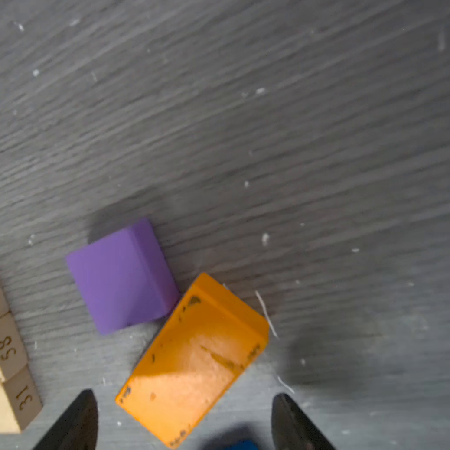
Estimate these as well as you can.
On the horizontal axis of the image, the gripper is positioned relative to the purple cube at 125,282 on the right.
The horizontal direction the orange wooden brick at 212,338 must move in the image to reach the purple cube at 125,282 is left.
